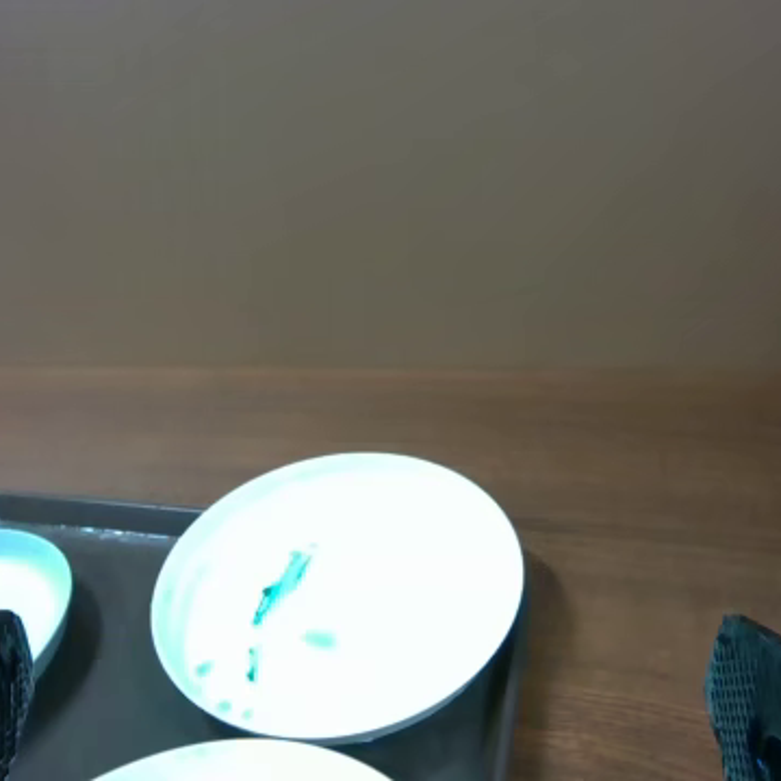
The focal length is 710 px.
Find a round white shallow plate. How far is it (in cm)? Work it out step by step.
Location: (339, 589)
Opposite edges: (164, 662), (514, 534)
Size in pixels = √((514 − 164)² + (662 − 534)²) = 373 px
Real size ≈ 17.6 cm
Distance from the camera = focal length × real size / size in pixels = 710 × 17.6 / 373 = 33.5 cm
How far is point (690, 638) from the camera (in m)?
0.327
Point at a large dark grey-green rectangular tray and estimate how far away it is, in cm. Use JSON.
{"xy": [111, 714], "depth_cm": 32.1}
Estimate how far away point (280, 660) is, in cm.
33.0
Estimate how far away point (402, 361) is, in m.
0.647
